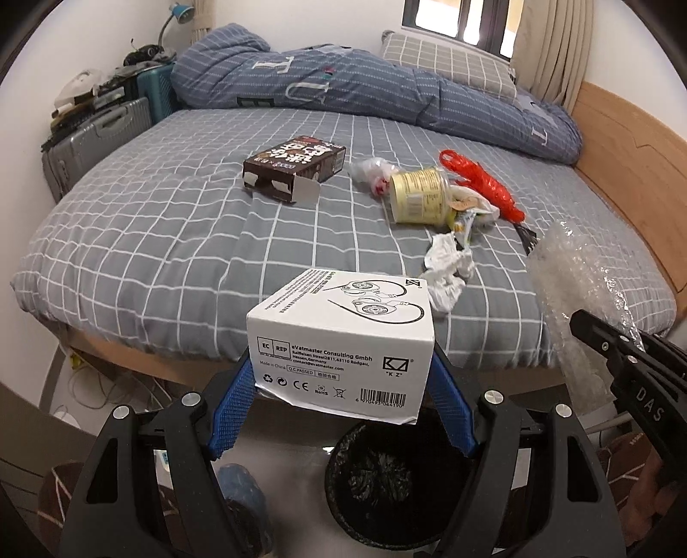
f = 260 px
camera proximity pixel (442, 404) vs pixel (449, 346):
Pixel (442, 404).
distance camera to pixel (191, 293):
244 mm.
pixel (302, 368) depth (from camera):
93 mm.
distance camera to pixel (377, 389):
89 mm.
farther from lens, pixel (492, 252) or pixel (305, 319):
Pixel (492, 252).
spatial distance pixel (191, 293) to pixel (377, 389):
231 mm.
